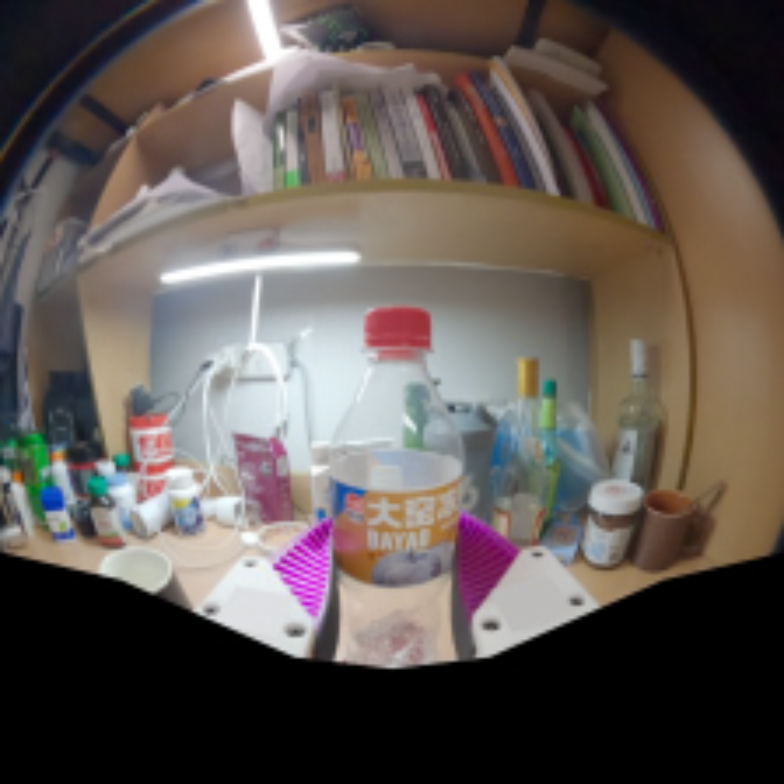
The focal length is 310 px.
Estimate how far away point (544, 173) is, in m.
0.272
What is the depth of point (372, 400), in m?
0.105
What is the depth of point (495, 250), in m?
0.440
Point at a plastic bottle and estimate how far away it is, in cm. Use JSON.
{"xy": [397, 456], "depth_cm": 9.7}
